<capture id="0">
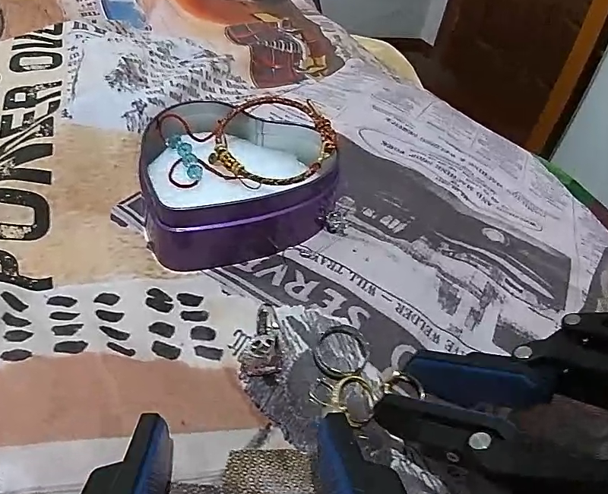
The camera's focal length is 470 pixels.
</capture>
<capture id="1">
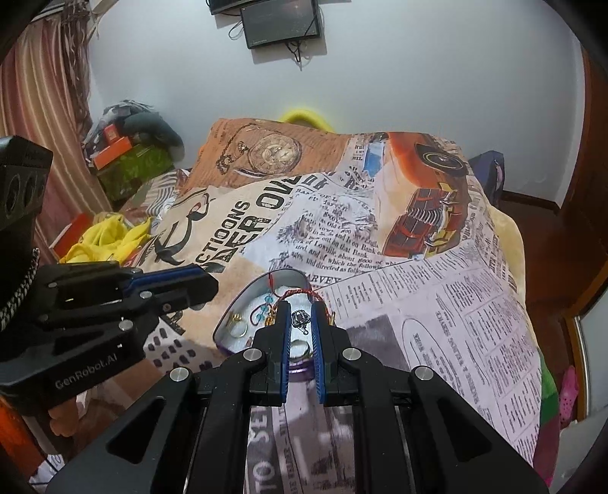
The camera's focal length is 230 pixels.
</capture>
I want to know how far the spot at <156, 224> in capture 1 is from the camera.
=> 61.1 cm
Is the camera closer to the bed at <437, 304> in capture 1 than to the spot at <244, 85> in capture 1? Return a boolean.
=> true
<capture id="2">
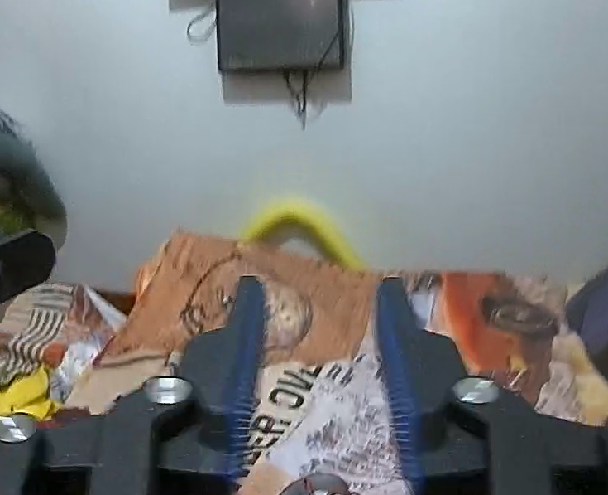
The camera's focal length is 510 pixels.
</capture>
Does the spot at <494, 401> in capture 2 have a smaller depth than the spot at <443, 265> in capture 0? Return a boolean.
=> true
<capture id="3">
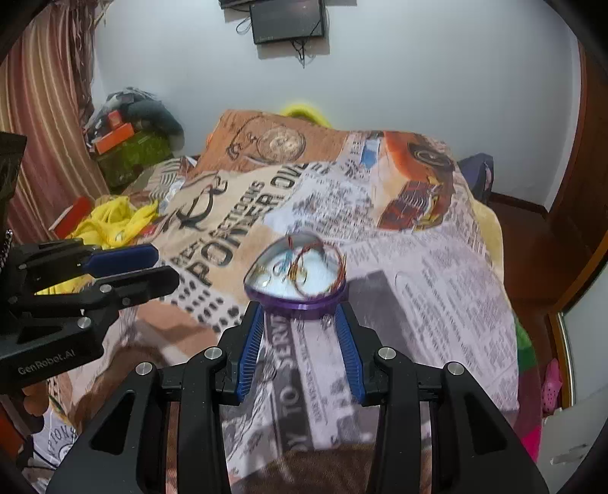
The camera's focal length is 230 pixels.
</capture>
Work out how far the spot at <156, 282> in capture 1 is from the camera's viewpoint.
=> 11.8 cm
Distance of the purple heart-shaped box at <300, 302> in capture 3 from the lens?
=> 21.0 cm
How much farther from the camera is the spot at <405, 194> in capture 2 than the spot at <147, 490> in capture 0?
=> 151.3 cm
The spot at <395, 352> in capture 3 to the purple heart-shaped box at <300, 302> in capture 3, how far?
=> 13.8 cm
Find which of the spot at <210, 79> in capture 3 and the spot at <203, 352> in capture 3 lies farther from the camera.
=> the spot at <210, 79> in capture 3
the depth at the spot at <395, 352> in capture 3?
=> 7.6 cm
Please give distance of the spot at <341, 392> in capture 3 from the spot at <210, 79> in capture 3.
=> 168.0 cm
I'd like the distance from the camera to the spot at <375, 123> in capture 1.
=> 112.9 cm
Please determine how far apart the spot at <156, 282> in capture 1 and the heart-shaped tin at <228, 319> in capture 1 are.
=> 9.2 cm
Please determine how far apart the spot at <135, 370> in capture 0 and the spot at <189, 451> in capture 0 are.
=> 3.9 cm
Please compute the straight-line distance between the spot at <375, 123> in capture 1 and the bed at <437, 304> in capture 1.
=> 125.3 cm
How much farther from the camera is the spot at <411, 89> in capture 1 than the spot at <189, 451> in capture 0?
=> 80.2 cm
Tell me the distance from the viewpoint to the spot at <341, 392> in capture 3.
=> 16.3 cm
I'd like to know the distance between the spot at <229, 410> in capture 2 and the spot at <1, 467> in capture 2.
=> 3.9 cm
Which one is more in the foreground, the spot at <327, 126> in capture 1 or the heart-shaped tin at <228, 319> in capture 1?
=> the heart-shaped tin at <228, 319> in capture 1
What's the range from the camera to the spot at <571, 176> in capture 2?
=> 148.4 cm
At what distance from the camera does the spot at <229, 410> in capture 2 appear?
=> 8.2 cm
